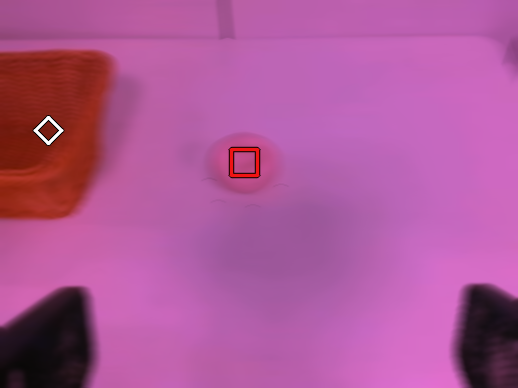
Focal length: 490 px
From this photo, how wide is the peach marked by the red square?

~2.7 in

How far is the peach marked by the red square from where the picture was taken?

~19.2 in

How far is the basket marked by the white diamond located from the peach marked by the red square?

~9.1 in

